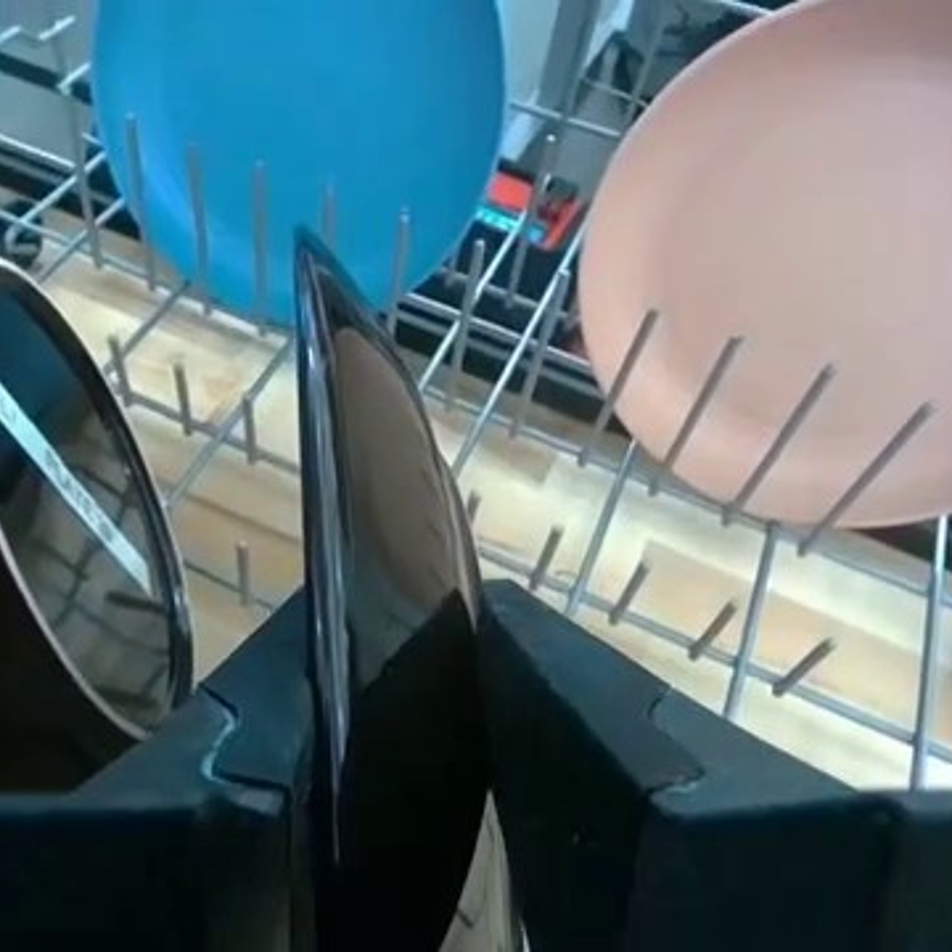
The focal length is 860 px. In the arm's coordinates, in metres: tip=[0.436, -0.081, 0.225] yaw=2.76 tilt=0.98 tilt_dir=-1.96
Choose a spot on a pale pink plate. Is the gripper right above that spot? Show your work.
Pale pink plate: at (895, 202)
Where the gripper would land: (435, 616)
Gap right in the picture: about 0.186 m
Gap up in the picture: about 0.211 m
Picture right, in the arm's axes = (cos(yaw), sin(yaw)) = (cos(2.76), sin(2.76)) = (-0.928, 0.372)
Picture up, in the arm's axes = (-sin(yaw), cos(yaw)) = (-0.372, -0.928)
Move = gap right * picture right + gap up * picture up = 0.186 * (-0.928, 0.372) + 0.211 * (-0.372, -0.928) = (-0.251, -0.127) m
Target = tip + move = (0.436, -0.081) + (-0.251, -0.127) = (0.185, -0.208) m
Distance to move = sqrt((-0.251)^2 + (-0.127)^2) = 0.281 m
Lined up (within 0.02 m)? 0.281 >= 0.02, so no
